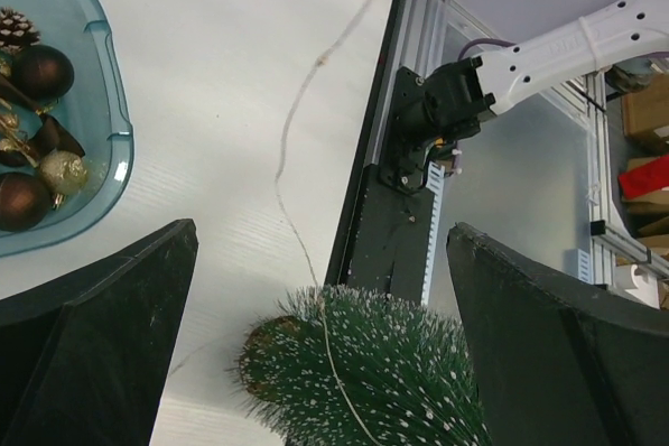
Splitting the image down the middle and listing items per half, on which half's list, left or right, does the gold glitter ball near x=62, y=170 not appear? right
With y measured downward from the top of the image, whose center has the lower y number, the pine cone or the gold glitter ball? the pine cone
